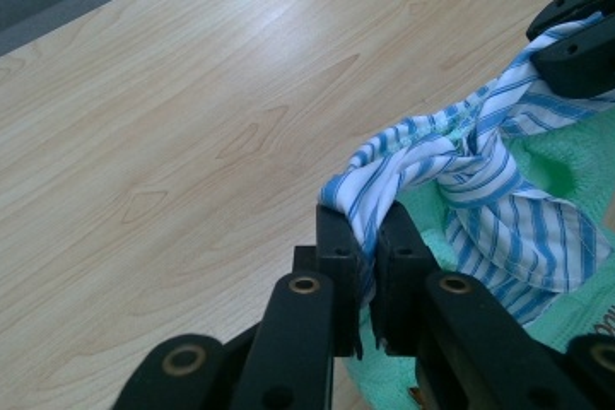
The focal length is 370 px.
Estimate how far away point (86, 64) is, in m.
0.28
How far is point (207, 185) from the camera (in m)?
0.23
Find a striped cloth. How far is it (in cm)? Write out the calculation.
Location: (530, 245)
Edge pixels: (456, 104), (586, 277)
Size in pixels = sqrt((586 - 456)**2 + (277 - 104)**2) = 216 px
Real size ~ 6.0 cm
Depth = focal length * real size / size in pixels = 370 * 6.0 / 216 = 10.3 cm
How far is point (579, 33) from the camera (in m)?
0.09
